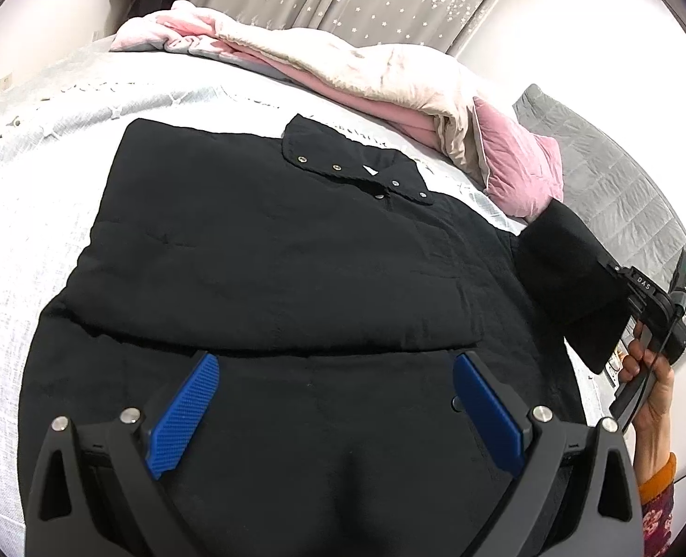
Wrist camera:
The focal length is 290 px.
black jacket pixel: (272,269)
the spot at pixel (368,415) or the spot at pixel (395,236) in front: the spot at pixel (368,415)
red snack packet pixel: not in frame
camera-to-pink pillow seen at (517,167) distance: 707 millimeters
